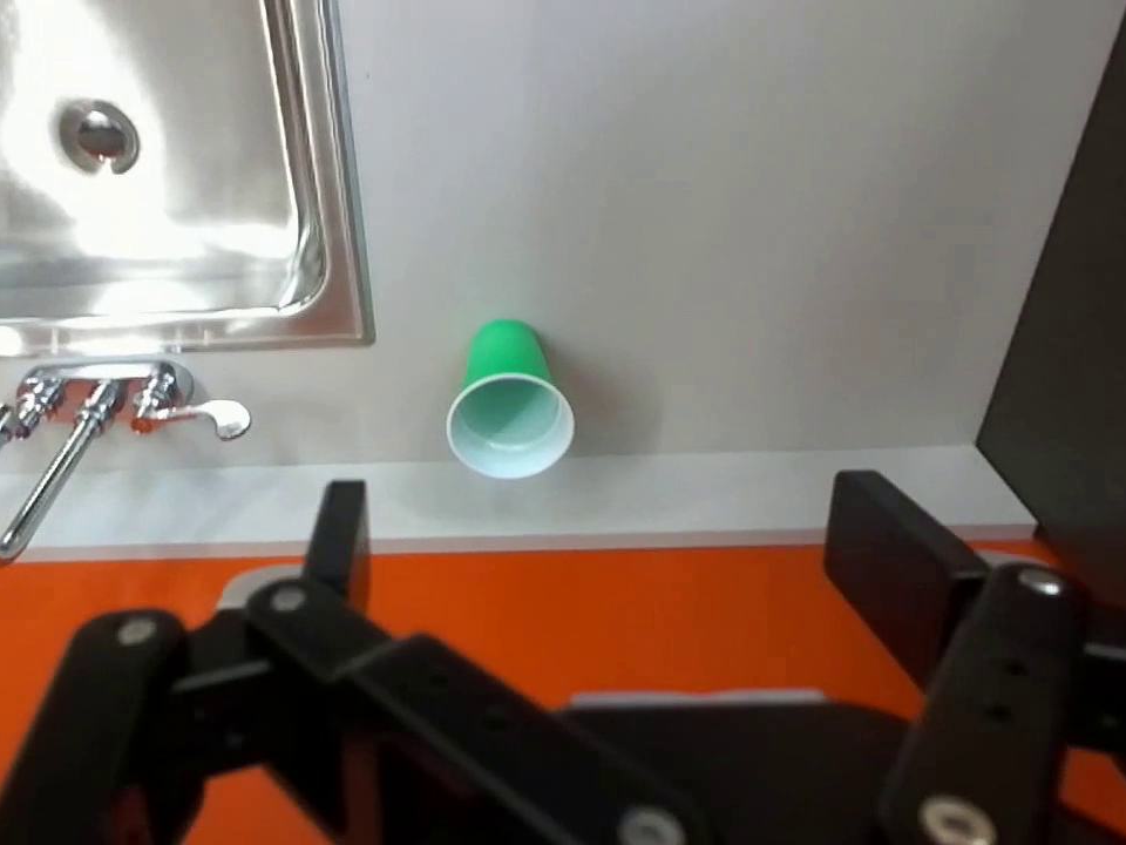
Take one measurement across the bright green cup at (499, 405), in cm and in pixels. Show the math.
True span ≈ 11.6 cm
Endpoints: (470, 345), (533, 475)
Span in pixels = √((533 - 470)² + (475 - 345)²) = 144 px
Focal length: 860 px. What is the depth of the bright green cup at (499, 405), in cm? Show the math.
Depth = focal length · true span / span in pixels = 860 · 11.6 / 144 = 69.3 cm
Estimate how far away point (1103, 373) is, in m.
0.60
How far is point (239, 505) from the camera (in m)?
0.76
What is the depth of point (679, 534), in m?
0.70
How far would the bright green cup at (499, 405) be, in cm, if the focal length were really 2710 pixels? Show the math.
Depth = focal length · true span / span in pixels = 2710 · 11.6 / 144 = 218.3 cm
